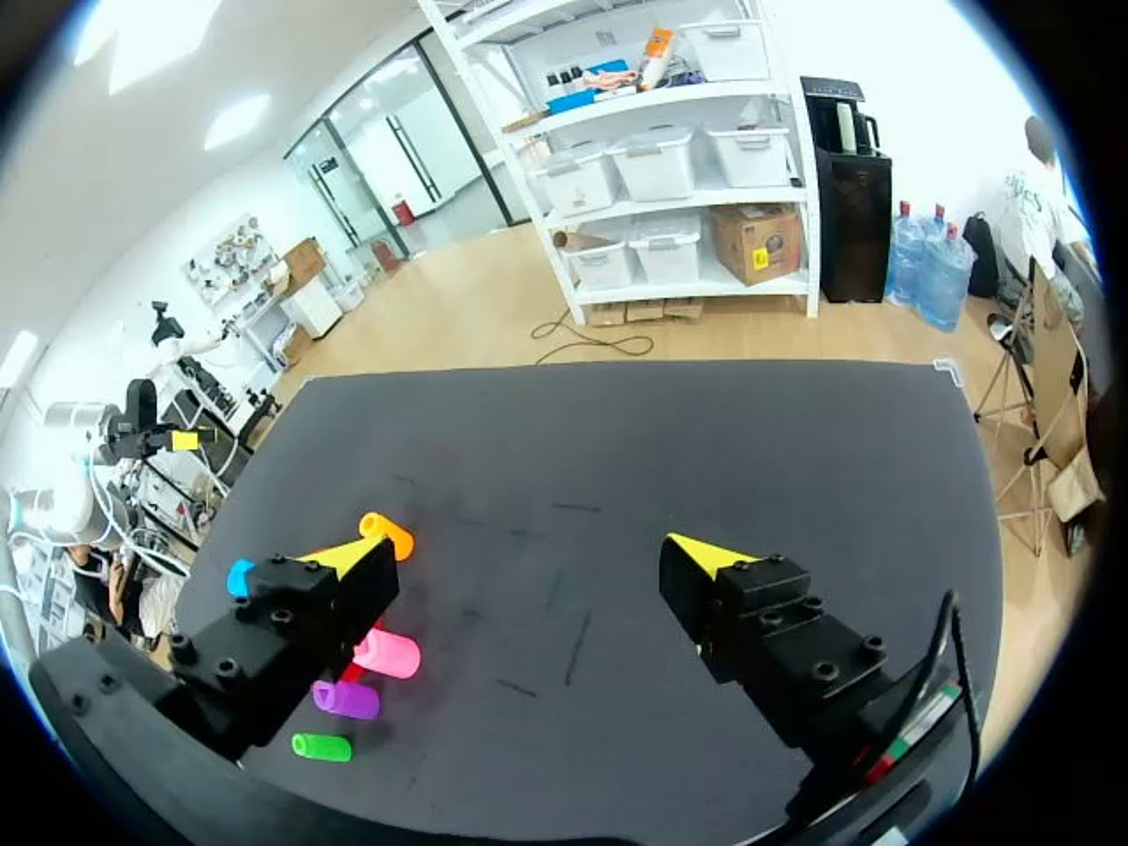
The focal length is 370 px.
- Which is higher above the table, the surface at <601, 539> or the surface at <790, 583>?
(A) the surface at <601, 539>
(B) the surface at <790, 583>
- (B)
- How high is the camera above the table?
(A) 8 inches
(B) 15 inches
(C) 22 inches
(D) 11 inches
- (D)
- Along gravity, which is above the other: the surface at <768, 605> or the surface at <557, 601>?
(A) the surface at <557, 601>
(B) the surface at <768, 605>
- (B)
